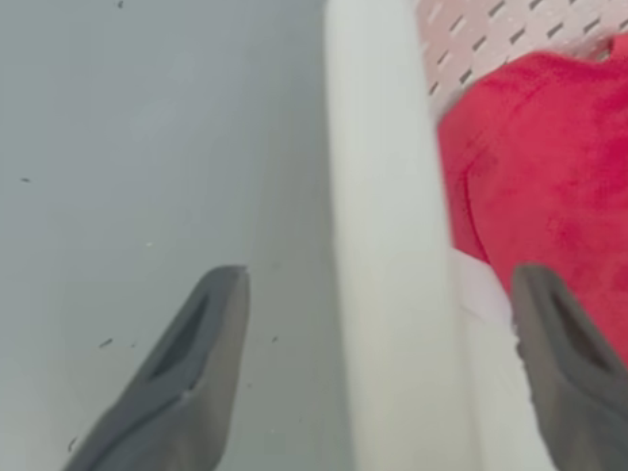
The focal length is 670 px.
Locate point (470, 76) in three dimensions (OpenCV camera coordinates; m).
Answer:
(0.050, -0.051, 0.203)

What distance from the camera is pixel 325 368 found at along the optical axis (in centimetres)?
22.2

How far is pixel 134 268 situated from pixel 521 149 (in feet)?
0.44

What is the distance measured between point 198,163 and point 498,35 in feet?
0.36

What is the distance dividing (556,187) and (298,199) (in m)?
0.09

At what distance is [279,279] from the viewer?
226 mm

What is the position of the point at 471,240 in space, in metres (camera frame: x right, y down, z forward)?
(0.052, 0.001, 0.215)

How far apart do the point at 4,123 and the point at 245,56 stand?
0.278 ft

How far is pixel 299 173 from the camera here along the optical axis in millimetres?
230

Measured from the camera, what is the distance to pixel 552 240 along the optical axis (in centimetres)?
21.2

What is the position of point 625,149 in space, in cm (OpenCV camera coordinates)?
(10.5, -2.9, 21.1)

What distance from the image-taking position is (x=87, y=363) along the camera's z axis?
0.22 meters

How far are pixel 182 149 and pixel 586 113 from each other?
0.455 ft

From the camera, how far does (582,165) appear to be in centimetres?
21.2

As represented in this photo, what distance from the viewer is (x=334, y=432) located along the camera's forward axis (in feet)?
0.72

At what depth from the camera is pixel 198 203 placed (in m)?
0.23

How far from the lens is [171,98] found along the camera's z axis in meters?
0.23

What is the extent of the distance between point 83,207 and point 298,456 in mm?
109
